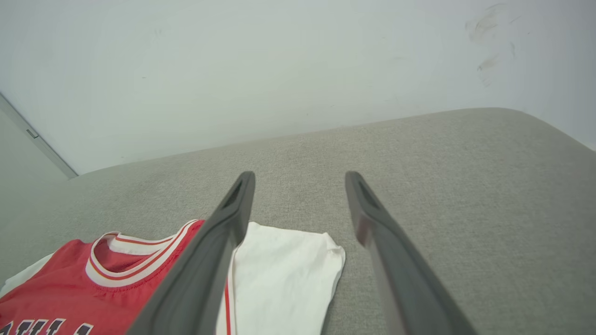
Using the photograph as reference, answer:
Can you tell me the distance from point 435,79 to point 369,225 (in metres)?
0.60

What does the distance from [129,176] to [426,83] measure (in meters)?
0.72

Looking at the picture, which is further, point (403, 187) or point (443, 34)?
point (443, 34)

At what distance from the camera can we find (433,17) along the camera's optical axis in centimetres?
46.7

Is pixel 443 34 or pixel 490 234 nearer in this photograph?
pixel 490 234

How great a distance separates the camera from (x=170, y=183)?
40.4 cm

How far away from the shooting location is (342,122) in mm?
622

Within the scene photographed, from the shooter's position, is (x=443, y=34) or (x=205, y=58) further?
(x=205, y=58)

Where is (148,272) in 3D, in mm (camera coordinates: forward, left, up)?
(245, 165, -119)

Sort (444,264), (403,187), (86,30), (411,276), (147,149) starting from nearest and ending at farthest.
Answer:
(411,276) < (444,264) < (403,187) < (86,30) < (147,149)

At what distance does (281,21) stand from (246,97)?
204 mm

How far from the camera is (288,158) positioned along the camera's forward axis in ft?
1.26

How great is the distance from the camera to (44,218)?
0.42 metres

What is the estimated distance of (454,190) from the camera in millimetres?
256

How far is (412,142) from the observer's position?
349 mm

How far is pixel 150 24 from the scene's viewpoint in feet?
1.72

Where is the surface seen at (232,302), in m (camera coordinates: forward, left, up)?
(0.204, 0.059, -0.126)

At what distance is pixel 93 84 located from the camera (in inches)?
24.66

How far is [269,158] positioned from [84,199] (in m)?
0.39

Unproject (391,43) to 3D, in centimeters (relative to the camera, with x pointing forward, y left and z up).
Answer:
(50.4, -21.4, 27.6)

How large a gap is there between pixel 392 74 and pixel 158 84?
2.012ft

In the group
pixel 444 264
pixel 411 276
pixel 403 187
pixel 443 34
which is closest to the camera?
pixel 411 276

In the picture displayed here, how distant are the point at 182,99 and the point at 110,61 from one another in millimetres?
207
